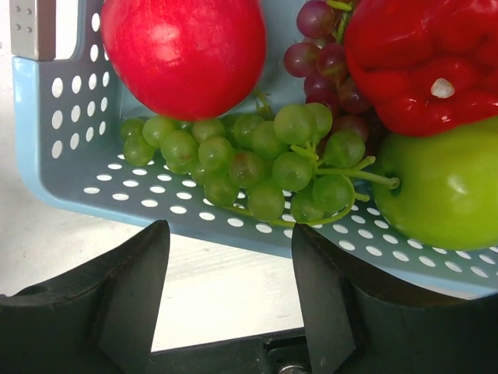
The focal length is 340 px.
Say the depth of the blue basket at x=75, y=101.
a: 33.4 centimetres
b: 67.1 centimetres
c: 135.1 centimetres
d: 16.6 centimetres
d: 16.6 centimetres

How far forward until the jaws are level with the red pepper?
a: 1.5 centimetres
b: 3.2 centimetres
b: 3.2 centimetres

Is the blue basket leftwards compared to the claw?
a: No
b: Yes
b: Yes

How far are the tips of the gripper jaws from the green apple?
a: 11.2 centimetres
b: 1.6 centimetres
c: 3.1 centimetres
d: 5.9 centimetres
a: 11.2 centimetres

